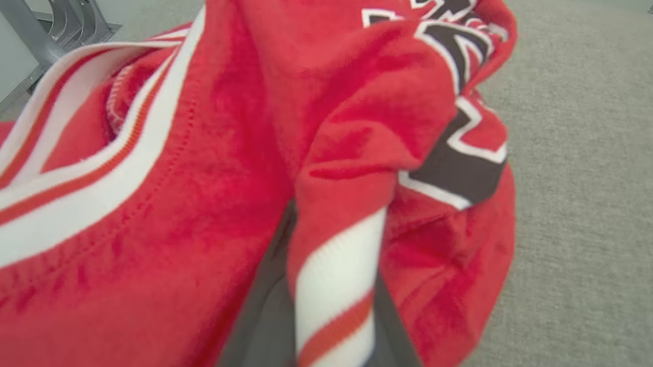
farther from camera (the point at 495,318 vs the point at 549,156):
The point at 549,156
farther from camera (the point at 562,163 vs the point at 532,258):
The point at 562,163
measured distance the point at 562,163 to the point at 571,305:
2.6 in
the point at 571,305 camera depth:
4.8 in
